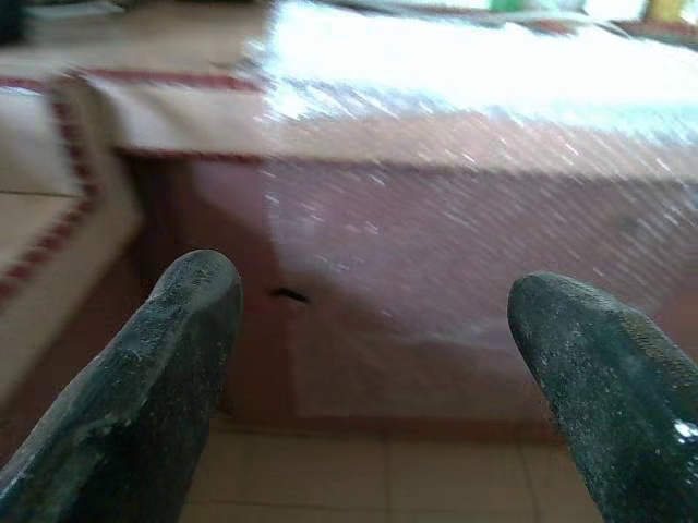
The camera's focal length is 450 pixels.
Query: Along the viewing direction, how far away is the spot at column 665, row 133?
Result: 38.8 cm
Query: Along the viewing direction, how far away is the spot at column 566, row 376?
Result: 7.8 cm
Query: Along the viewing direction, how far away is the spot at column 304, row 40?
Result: 43.2 cm
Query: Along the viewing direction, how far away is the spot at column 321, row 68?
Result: 39.2 cm
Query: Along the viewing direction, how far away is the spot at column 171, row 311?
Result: 7.1 cm
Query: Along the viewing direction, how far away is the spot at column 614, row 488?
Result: 6.5 cm
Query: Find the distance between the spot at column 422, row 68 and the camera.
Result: 40.2 cm
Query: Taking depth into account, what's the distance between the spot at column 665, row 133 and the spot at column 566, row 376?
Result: 41.8 cm
